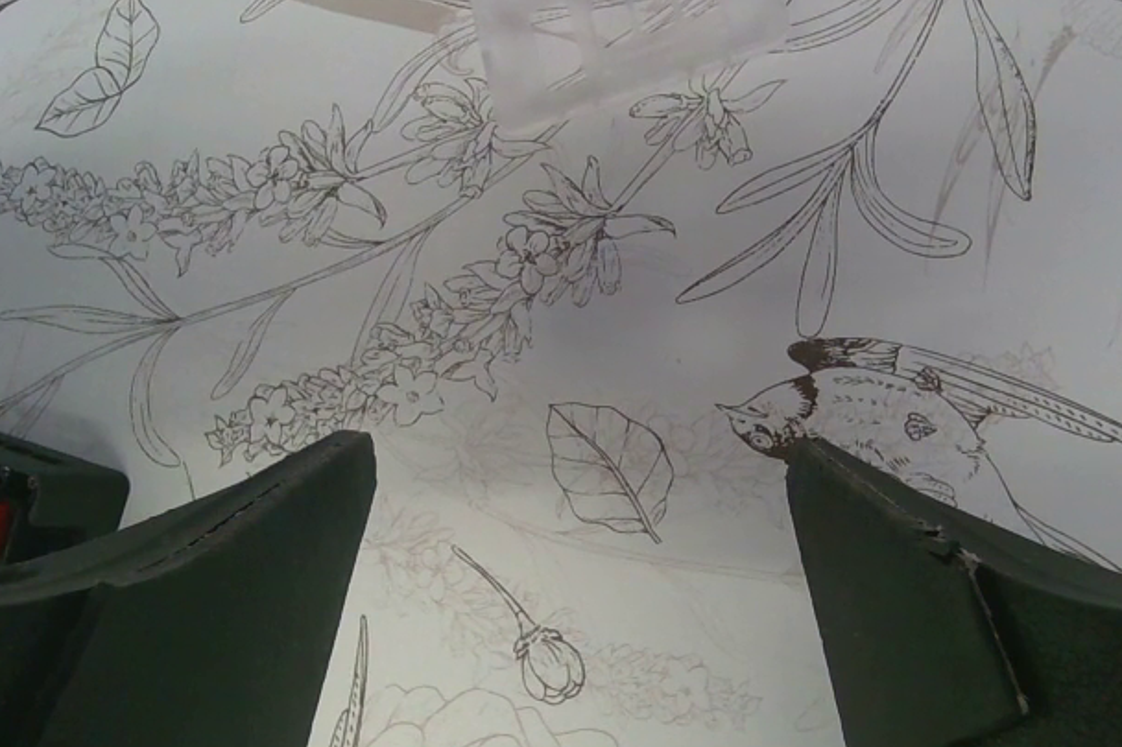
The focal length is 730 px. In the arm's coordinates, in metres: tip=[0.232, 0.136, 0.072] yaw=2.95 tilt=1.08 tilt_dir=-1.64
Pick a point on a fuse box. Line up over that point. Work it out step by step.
Fuse box: at (32, 497)
Going straight down, the gripper lands at: (625, 467)
Error right in the image ≈ -0.178 m
Error up in the image ≈ -0.008 m
Image right, in the arm's axes = (cos(yaw), sin(yaw)) = (cos(2.95), sin(2.95)) = (-0.982, 0.190)
Image up, in the arm's axes = (-sin(yaw), cos(yaw)) = (-0.190, -0.982)
Move = error right × image right + error up × image up = -0.178 × (-0.982, 0.190) + (-0.008) × (-0.190, -0.982) = (0.176, -0.026) m
Target = tip + move = (0.232, 0.136) + (0.176, -0.026) = (0.408, 0.110) m
Length of the move = √(0.176² + (-0.026)²) = 0.178 m
Lined up to begin with (within 0.02 m)? 0.178 ≥ 0.02, so no
